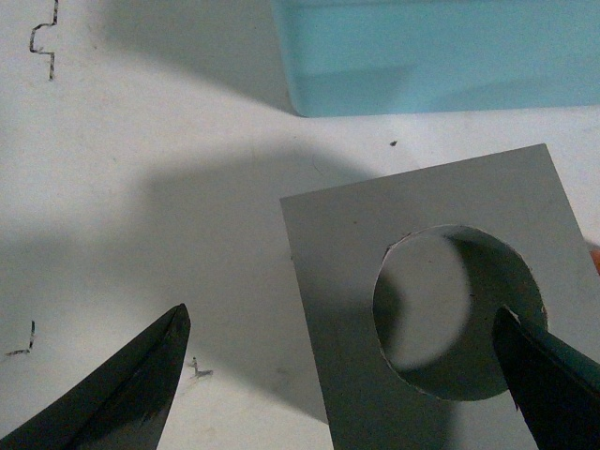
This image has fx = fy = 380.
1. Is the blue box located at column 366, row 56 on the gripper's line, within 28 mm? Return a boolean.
False
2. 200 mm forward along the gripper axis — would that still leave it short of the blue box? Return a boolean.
False
